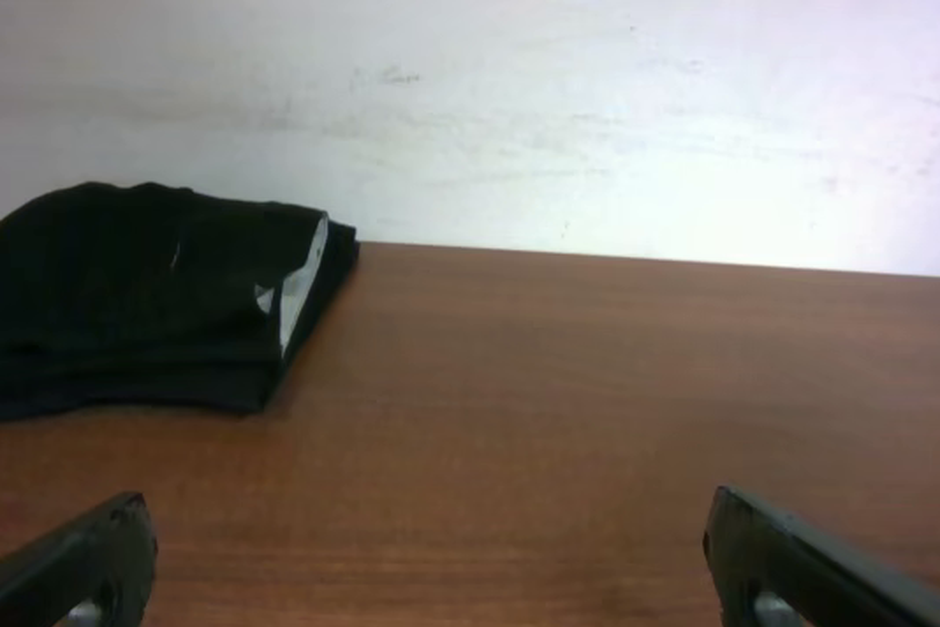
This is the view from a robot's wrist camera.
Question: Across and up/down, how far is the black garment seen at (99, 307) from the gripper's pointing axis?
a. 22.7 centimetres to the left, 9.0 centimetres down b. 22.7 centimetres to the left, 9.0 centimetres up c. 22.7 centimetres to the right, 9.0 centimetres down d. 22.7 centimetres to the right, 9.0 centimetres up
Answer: a

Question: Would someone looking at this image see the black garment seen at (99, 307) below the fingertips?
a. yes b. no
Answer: b

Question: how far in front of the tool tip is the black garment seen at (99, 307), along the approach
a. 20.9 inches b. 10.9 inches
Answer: b

